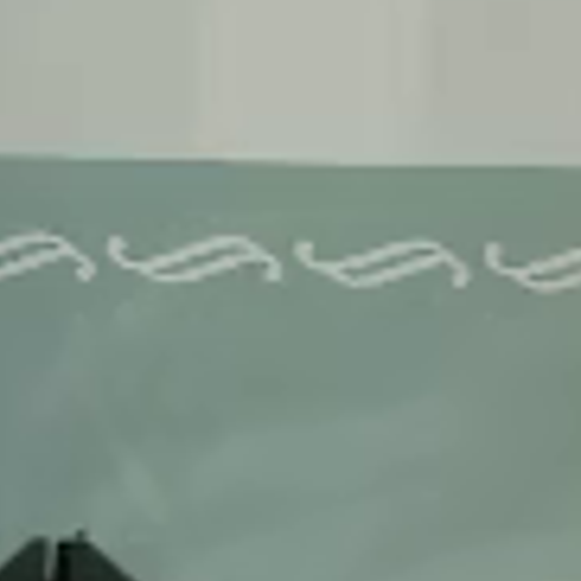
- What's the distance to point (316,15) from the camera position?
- 28.4 cm.
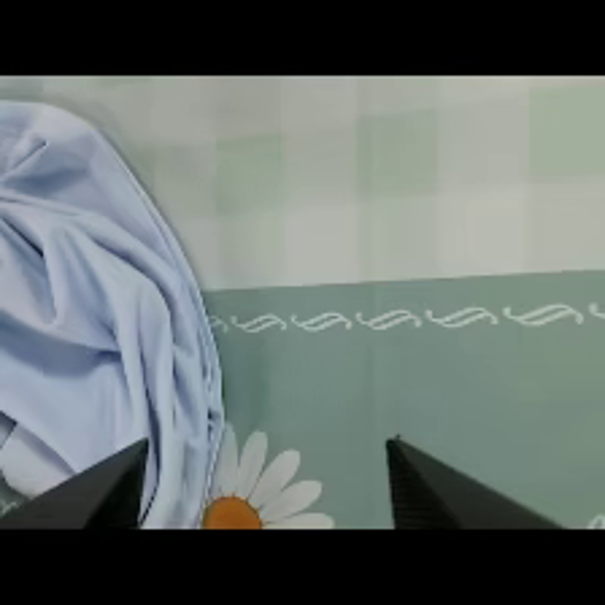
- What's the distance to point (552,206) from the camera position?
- 28.4 cm.
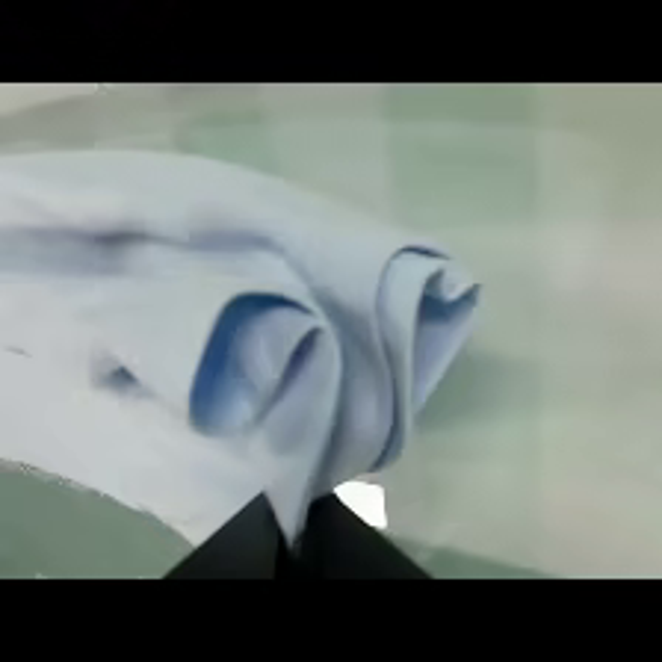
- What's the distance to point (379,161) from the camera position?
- 18.8 cm.
